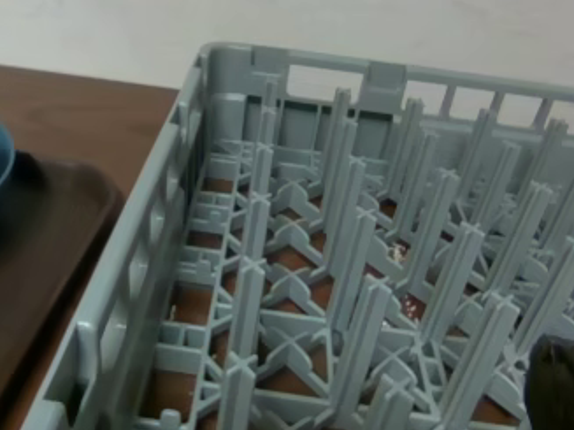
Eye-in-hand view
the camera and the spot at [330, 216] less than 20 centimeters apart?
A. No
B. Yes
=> A
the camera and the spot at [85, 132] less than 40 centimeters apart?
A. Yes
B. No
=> B
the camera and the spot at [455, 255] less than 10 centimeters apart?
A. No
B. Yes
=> A
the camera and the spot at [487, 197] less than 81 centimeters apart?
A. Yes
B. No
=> A
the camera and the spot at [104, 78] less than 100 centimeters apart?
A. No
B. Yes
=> B
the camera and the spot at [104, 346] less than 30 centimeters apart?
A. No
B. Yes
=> B
